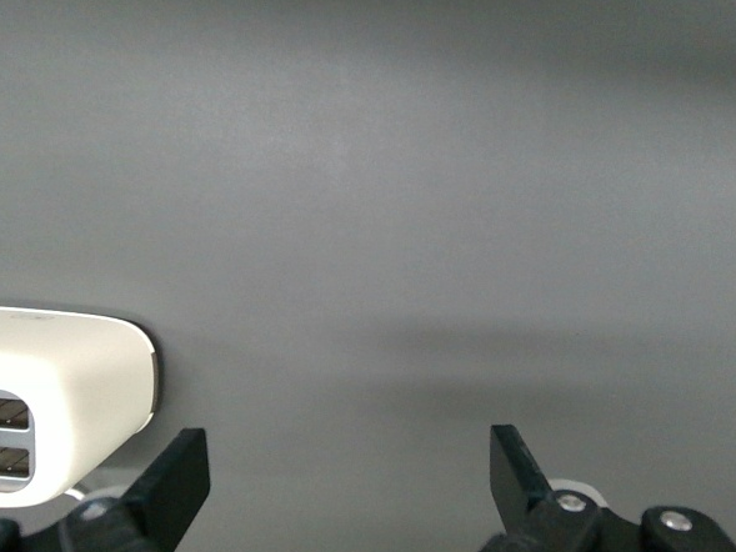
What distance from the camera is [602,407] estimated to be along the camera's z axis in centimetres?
53.7

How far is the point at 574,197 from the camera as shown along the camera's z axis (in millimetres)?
507

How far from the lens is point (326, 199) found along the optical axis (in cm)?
51.7

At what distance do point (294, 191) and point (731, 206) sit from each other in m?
0.467

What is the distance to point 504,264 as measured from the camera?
0.519 m

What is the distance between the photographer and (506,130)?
501mm

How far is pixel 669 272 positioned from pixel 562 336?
133 millimetres

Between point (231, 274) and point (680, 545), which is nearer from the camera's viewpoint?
point (680, 545)

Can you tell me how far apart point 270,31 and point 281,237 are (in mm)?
212

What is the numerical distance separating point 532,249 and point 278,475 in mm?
386

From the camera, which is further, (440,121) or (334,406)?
(334,406)

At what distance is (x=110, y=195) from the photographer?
20.68 inches

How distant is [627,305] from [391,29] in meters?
0.387

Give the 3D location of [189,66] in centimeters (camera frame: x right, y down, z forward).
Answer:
(-18.5, -21.7, 50.4)

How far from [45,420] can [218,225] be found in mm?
237

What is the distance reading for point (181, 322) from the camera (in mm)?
541

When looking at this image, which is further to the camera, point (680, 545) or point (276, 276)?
point (276, 276)

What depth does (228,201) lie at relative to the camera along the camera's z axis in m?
0.522

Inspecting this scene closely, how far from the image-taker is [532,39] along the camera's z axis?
487mm

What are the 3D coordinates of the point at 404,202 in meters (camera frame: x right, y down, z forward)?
(0.039, -0.078, 0.515)

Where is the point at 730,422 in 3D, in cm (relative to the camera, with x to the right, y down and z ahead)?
(41.2, 16.7, 53.4)
